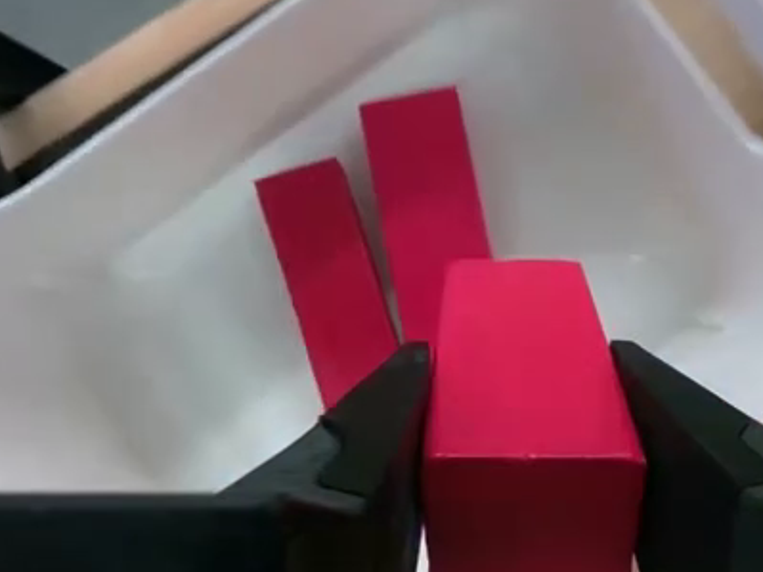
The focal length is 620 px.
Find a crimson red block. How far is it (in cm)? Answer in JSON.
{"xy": [532, 471], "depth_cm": 7.8}
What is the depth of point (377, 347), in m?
0.176
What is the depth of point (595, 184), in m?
0.195
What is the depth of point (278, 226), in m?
0.176
